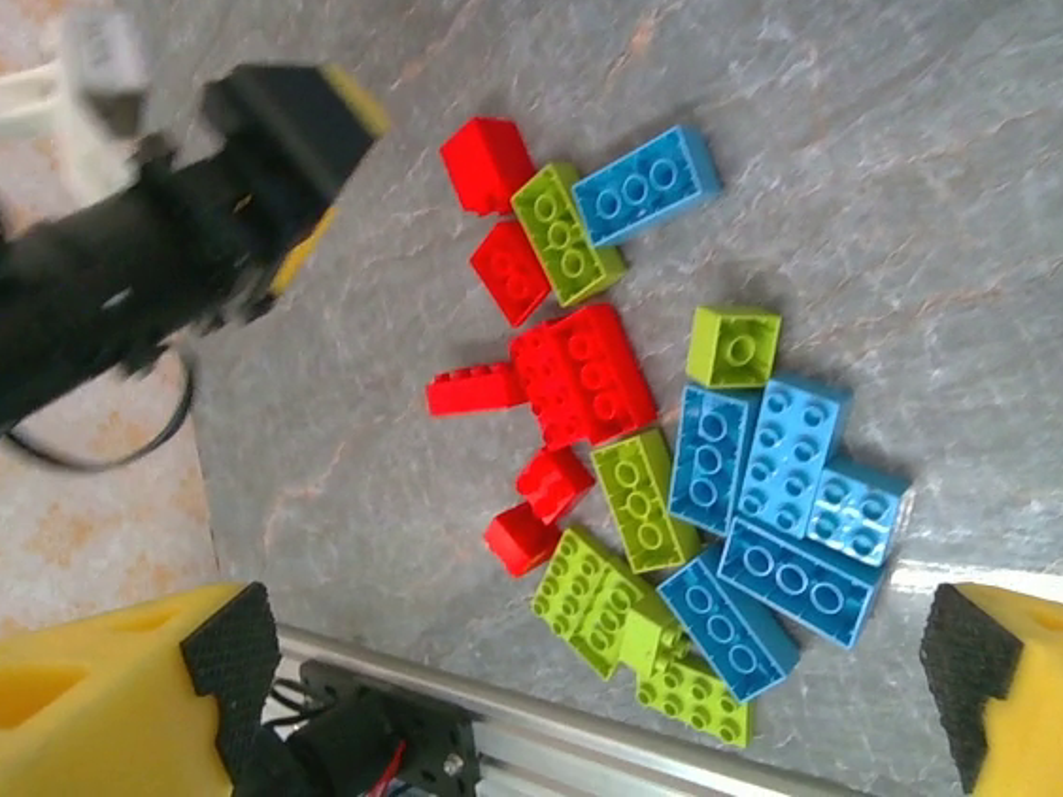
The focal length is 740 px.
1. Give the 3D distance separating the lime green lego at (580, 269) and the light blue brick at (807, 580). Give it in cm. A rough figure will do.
17
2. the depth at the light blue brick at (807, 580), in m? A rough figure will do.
0.31
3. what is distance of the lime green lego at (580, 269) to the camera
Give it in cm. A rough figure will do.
36
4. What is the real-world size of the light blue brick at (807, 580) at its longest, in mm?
66
